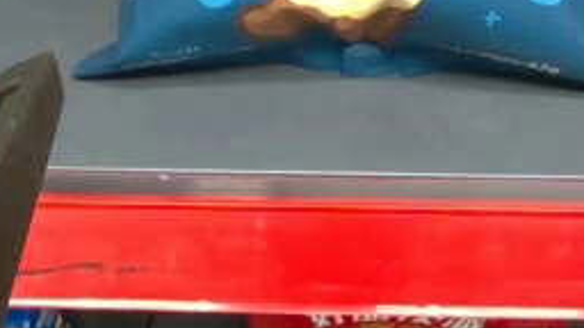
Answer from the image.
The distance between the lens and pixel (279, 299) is 254 mm.
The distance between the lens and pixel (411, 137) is 257 mm.
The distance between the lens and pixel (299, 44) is 266 mm.
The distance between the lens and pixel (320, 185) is 247 mm.
